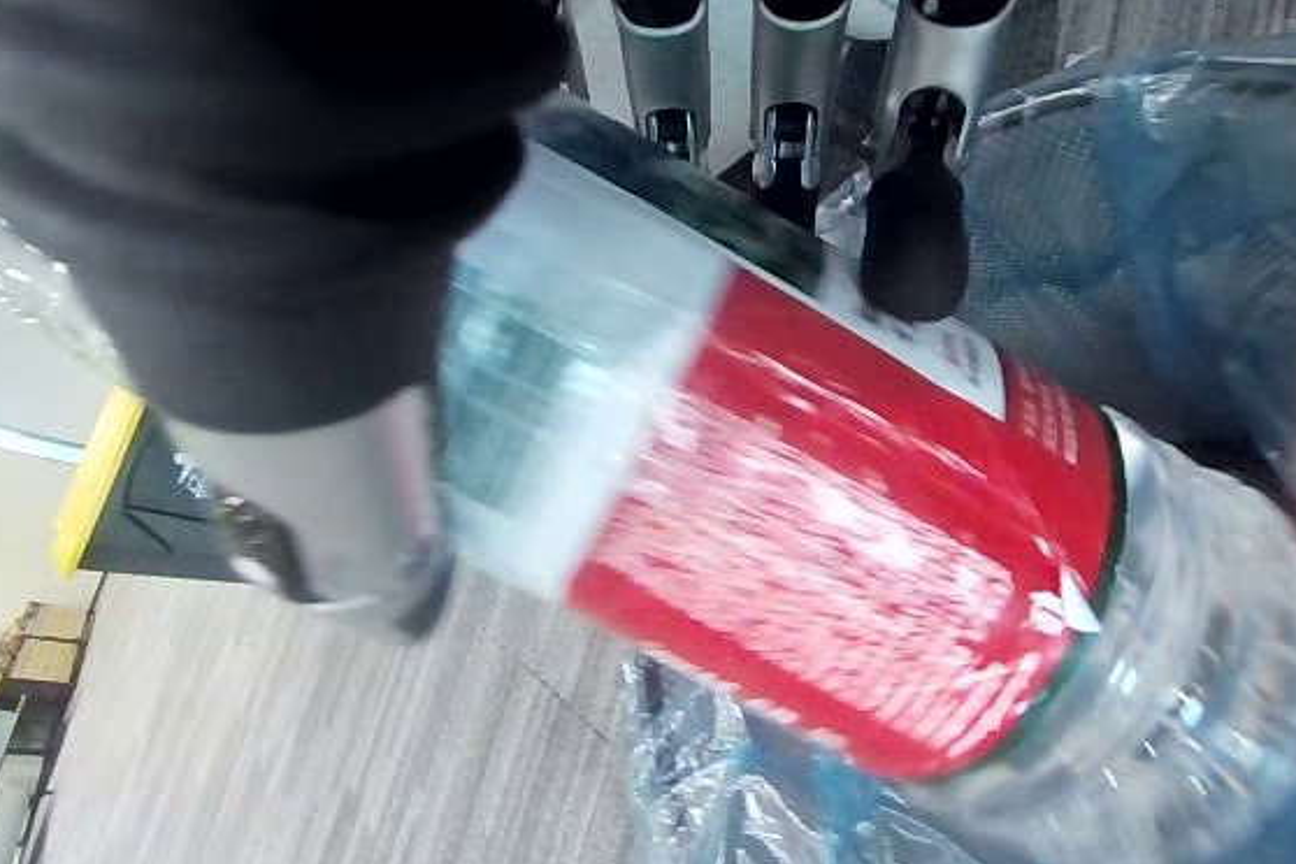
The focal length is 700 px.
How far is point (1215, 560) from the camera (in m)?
0.09
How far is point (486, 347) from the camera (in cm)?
8.2
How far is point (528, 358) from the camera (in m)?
0.08
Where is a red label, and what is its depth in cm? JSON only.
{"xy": [872, 553], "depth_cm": 8.5}
